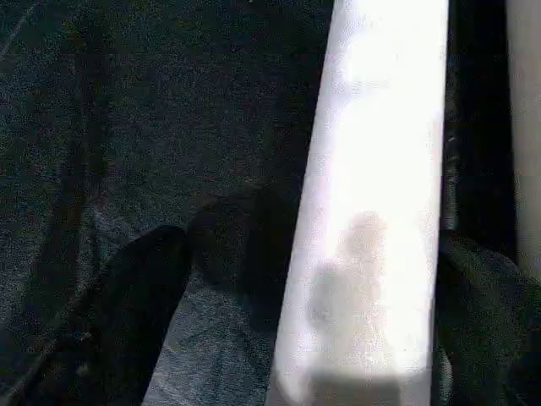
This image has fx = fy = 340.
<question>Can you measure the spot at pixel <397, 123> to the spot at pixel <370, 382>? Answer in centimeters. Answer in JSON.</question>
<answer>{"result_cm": 5.8}</answer>
